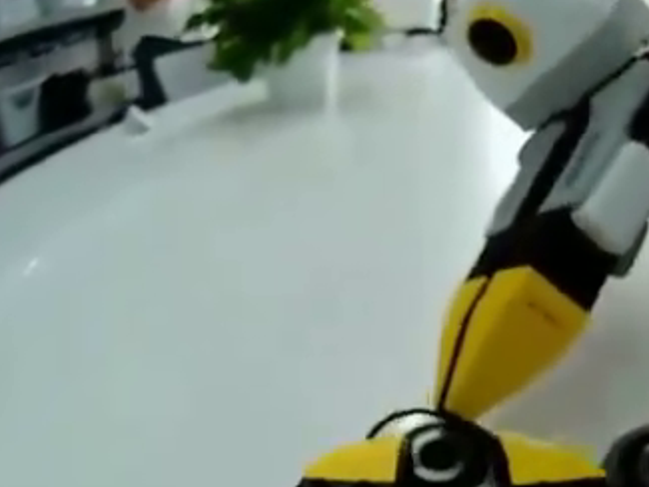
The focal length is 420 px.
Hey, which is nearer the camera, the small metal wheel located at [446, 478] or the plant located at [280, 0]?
the small metal wheel

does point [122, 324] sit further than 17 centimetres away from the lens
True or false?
true

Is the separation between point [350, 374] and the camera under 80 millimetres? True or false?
false

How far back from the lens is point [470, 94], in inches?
about 27.2 inches

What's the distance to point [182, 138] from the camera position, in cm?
about 68.7 centimetres

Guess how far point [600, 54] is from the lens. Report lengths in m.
about 0.117 metres

